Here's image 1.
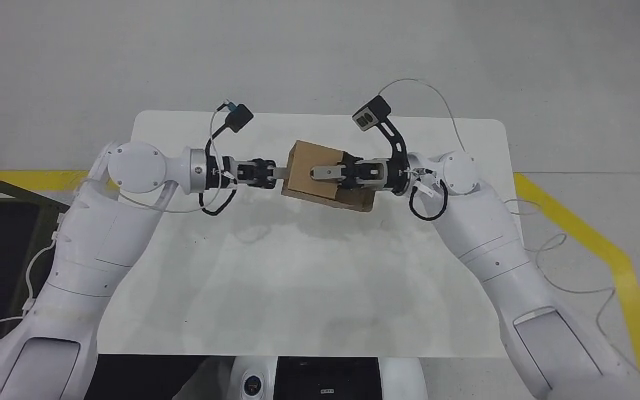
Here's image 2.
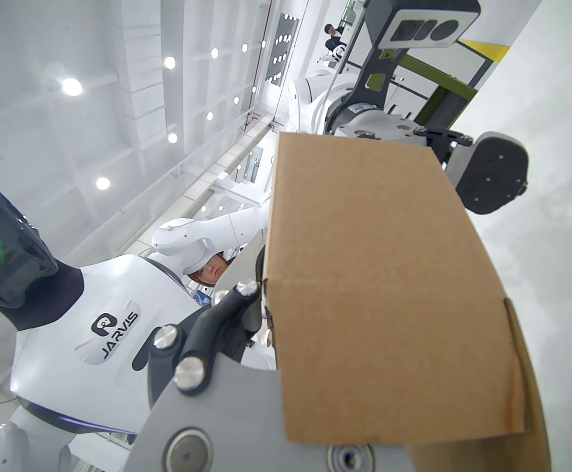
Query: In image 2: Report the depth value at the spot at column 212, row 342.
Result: 0.2 ft
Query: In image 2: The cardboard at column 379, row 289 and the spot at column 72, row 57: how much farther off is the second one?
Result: 9.2 ft
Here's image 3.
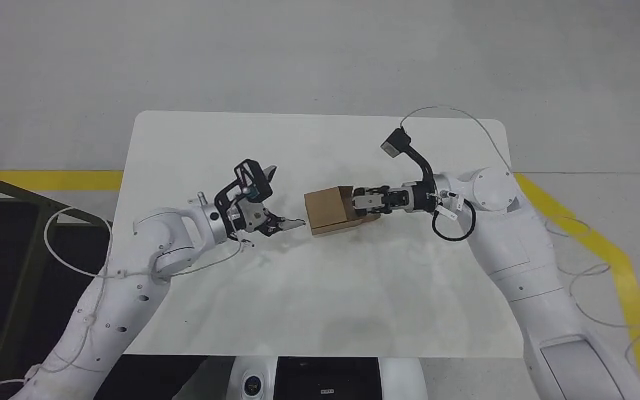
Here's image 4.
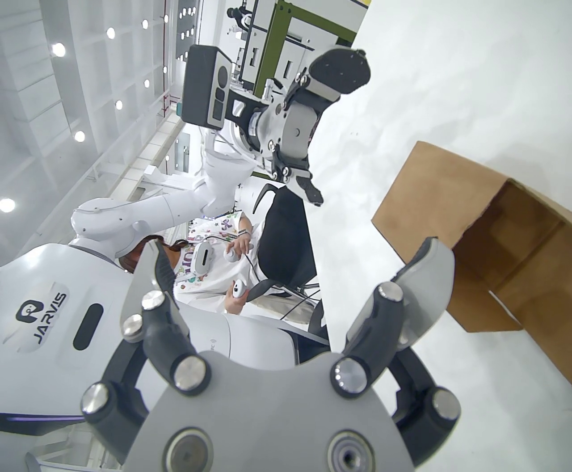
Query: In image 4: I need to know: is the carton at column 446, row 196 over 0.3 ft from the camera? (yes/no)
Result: yes
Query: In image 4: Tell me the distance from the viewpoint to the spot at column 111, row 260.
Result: 1.4 ft
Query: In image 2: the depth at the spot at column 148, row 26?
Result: 11.8 ft
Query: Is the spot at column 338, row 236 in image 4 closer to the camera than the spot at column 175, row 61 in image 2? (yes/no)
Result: yes
